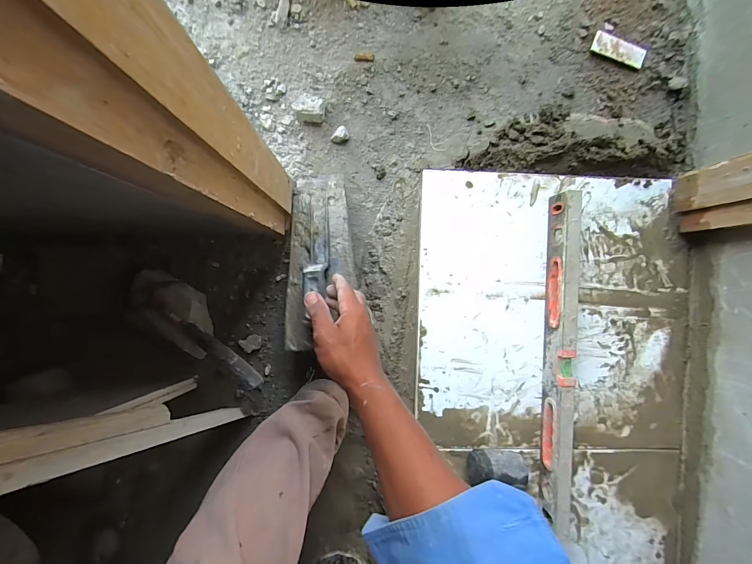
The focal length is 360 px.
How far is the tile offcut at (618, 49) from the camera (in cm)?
66.6
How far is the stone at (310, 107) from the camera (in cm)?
64.3
